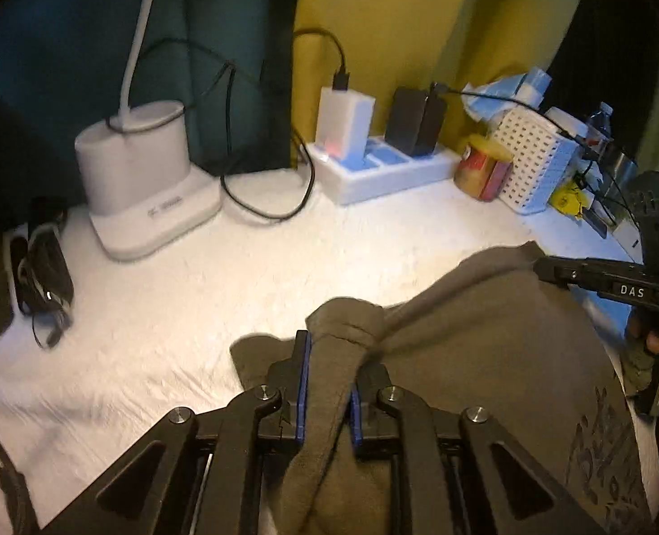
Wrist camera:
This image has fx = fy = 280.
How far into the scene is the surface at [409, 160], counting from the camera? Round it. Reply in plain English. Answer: Depth: 24 cm.
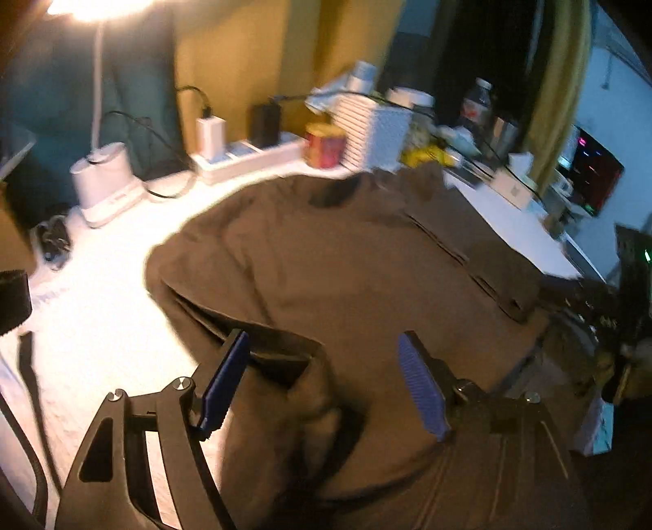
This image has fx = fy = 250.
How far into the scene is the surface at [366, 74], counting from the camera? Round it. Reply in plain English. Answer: Depth: 29 cm.
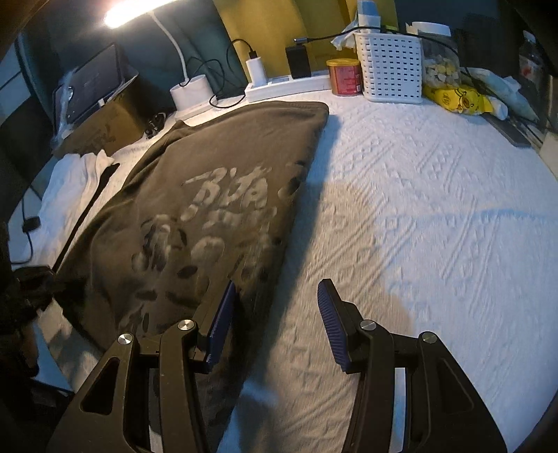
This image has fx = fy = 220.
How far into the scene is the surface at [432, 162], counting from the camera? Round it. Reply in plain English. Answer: Depth: 16 cm.
